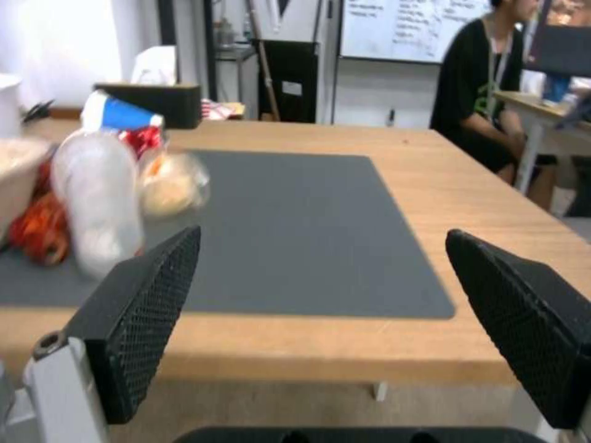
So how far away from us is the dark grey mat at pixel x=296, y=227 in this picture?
39 cm
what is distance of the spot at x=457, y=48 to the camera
166 cm
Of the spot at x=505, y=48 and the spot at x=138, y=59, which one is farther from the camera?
the spot at x=505, y=48
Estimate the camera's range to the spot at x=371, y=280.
31 cm
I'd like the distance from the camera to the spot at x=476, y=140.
164 cm
